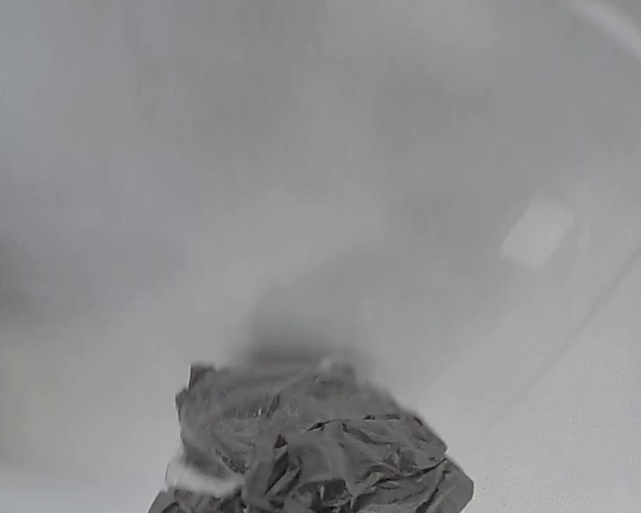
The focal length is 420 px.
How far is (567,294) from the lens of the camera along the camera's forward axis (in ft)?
0.724

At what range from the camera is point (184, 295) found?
19.7 cm

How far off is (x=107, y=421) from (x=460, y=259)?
0.235 metres

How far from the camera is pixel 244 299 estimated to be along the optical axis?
0.201 metres

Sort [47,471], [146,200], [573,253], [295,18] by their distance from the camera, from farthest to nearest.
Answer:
[47,471]
[573,253]
[146,200]
[295,18]

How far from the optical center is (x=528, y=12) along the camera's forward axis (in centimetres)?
14.4

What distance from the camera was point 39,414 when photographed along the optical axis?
0.756ft

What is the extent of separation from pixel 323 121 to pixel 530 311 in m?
0.159

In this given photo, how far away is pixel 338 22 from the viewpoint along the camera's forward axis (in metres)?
0.144

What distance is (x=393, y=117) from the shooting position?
0.165m

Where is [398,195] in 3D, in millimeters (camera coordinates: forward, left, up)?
(183, -34, 27)

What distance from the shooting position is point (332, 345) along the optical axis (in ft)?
0.717

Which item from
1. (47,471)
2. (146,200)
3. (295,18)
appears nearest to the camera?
(295,18)

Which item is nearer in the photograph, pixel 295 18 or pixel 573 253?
pixel 295 18

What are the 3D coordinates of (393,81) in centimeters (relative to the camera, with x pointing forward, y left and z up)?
(15.8, -2.8, 6.8)

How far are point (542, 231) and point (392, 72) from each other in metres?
0.110

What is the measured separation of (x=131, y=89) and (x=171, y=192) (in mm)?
45

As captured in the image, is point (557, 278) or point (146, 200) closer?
point (146, 200)

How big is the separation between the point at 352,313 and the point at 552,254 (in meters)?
0.111

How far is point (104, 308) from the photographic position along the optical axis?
7.68 inches

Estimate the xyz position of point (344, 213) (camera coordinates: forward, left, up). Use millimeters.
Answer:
(185, -11, 19)

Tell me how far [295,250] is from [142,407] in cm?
14.3
